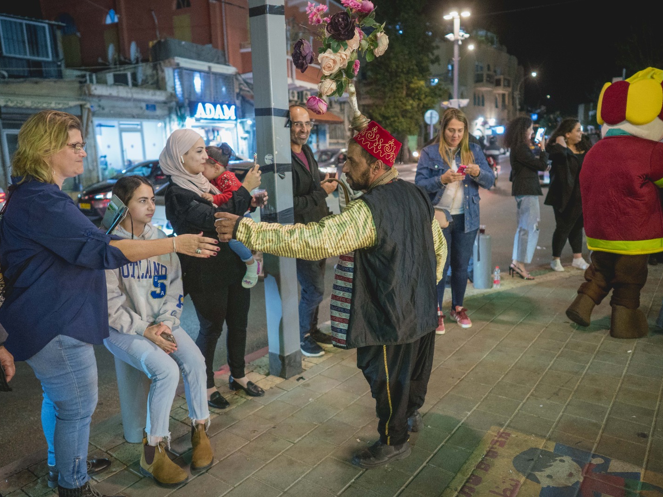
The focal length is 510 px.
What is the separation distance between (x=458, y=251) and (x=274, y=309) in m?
2.06

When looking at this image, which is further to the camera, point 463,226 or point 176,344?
point 463,226

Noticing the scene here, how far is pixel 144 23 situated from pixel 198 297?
2203 cm

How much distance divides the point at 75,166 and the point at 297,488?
2.10 m

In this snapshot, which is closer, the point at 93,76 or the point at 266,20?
the point at 266,20

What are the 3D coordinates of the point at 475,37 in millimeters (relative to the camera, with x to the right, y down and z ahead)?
(14641, -21451, 51574)

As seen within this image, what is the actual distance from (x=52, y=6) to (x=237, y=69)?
329 inches

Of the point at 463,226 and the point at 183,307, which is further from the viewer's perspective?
the point at 183,307

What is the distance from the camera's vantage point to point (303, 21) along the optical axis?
25.5 meters

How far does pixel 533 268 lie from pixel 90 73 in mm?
18591

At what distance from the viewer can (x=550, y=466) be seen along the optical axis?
2.97m

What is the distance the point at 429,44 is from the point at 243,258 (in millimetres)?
34596

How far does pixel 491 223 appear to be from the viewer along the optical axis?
38.6 feet

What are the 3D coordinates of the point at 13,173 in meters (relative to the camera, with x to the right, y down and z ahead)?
(-1.52, -0.36, 2.39)

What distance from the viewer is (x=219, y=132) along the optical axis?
2236 cm

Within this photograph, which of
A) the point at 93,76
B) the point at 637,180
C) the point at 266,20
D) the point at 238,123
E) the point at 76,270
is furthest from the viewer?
the point at 238,123

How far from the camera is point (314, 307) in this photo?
188 inches

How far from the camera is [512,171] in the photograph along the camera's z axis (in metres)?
7.08

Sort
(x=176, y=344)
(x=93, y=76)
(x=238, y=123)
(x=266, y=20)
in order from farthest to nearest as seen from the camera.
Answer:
(x=238, y=123)
(x=93, y=76)
(x=266, y=20)
(x=176, y=344)

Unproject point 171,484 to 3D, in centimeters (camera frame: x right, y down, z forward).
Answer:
(-90, 133, 285)

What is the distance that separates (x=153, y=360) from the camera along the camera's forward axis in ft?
9.37

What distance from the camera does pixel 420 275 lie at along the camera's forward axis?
282 centimetres

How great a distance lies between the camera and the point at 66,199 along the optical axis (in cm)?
242
